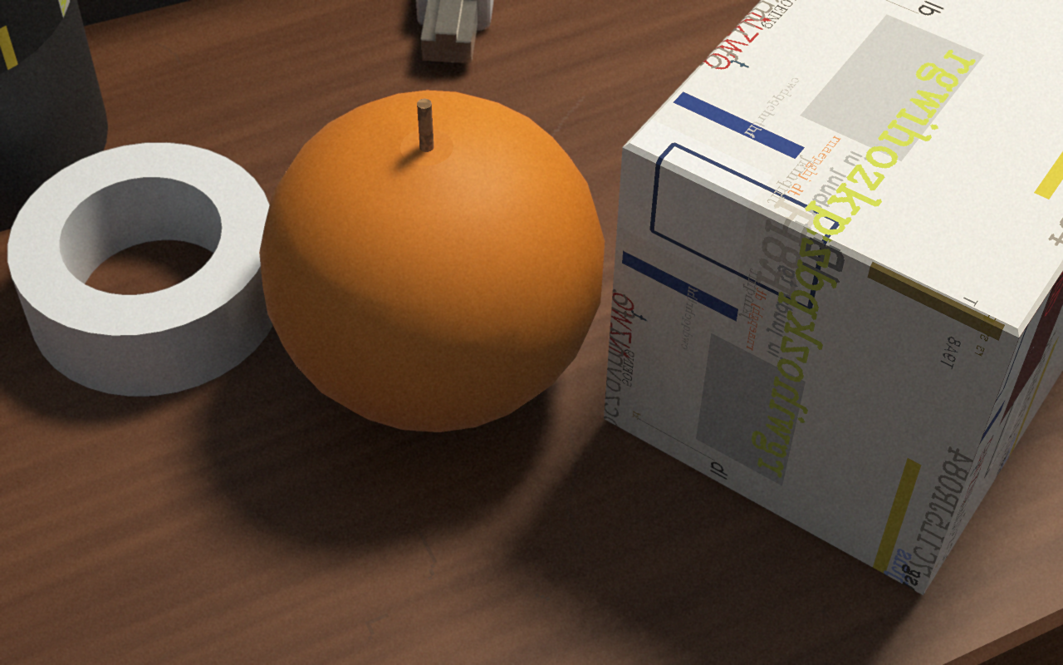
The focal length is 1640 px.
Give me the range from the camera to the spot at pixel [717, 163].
Depth: 26.1 centimeters.
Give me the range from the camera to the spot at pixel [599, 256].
Depth: 30.0 centimeters.
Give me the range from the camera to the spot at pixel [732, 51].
Depth: 27.8 centimeters.
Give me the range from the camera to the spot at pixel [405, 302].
Depth: 27.8 centimeters.
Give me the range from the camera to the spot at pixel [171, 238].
Depth: 35.1 centimeters.
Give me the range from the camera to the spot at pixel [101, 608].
Depth: 29.5 centimeters.
